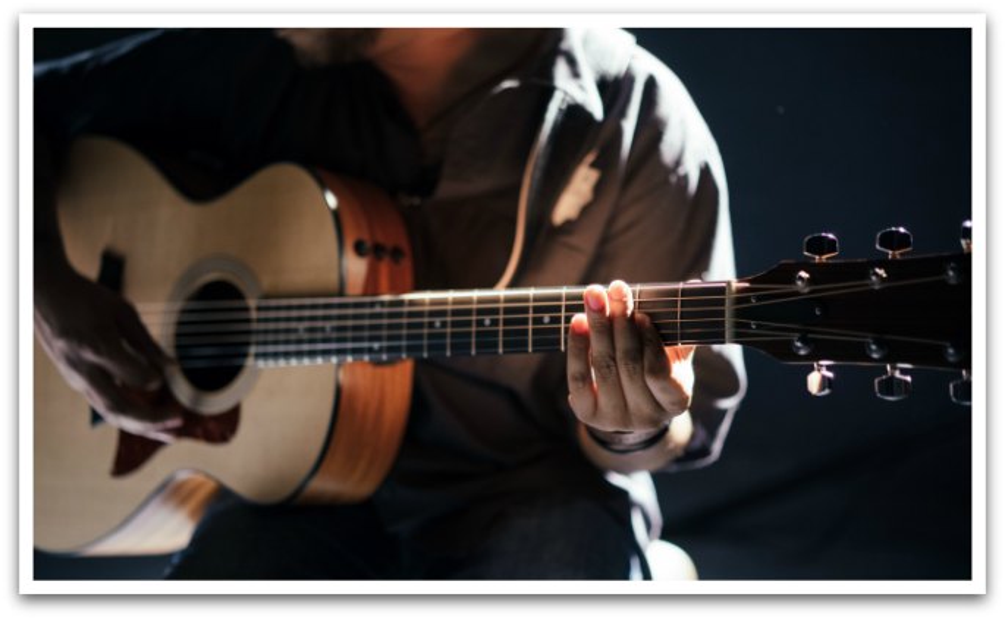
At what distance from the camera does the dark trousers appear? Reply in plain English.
Along the camera's viewing axis, the dark trousers are 1.30 m out.
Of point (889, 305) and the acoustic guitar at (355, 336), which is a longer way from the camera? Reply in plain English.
Between point (889, 305) and the acoustic guitar at (355, 336), the greater distance from the camera belongs to the acoustic guitar at (355, 336).
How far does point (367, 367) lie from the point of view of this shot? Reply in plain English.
The camera's distance to point (367, 367) comes out to 1.23 m.
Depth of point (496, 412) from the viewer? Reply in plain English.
Relative to the camera, point (496, 412) sits at a depth of 1.31 m.
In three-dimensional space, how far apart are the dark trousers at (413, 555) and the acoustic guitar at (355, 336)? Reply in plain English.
The actual distance between the dark trousers at (413, 555) and the acoustic guitar at (355, 336) is close to 0.22 m.
